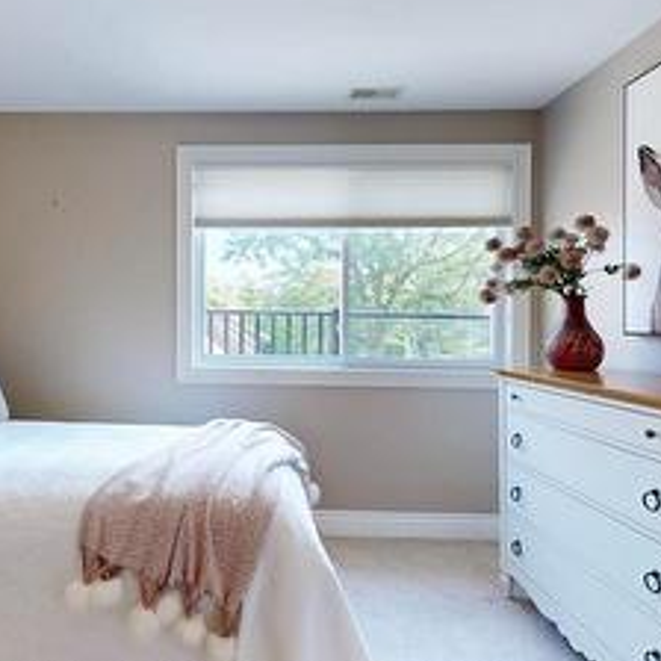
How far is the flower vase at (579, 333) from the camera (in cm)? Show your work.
Edges: (575, 292), (575, 373)
Physical span ≈ 29.8 cm
Apparent span = 373 - 292 = 81 px
Focal length ≈ 690 px
Distance = focal length × physical span / apparent span = 690 × 29.8 / 81 = 253.9 cm
